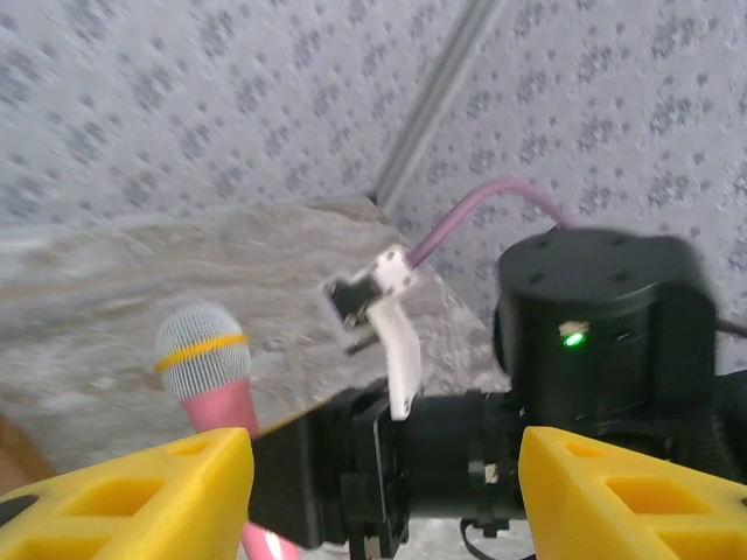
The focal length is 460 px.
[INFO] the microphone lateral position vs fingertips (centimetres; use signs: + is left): 9.5
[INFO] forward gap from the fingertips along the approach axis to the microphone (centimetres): 12.7
